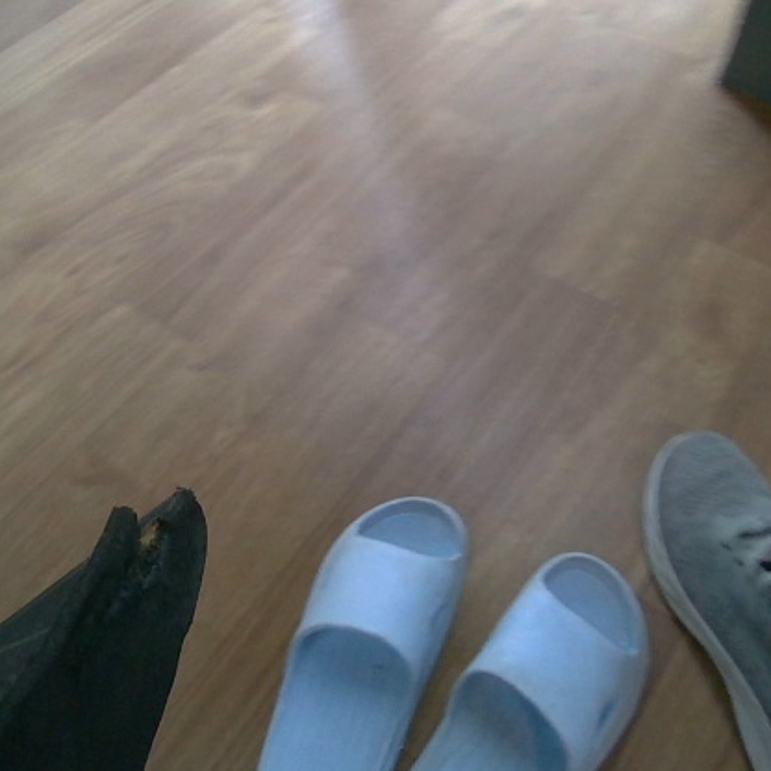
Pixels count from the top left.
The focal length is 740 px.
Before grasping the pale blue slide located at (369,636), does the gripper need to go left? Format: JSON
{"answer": true}

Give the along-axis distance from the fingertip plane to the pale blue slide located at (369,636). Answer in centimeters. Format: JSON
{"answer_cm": 22.7}

